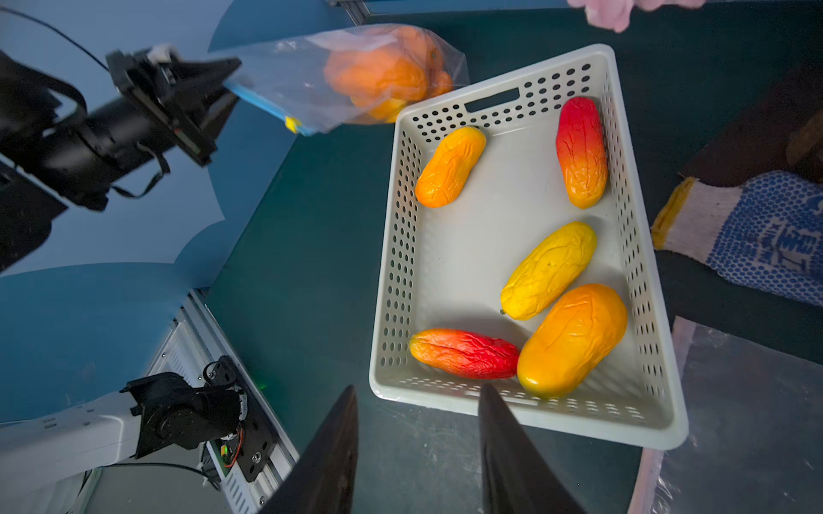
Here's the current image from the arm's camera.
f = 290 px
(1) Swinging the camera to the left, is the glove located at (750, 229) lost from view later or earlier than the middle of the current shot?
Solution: Earlier.
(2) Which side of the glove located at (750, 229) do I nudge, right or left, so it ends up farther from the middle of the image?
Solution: Left.
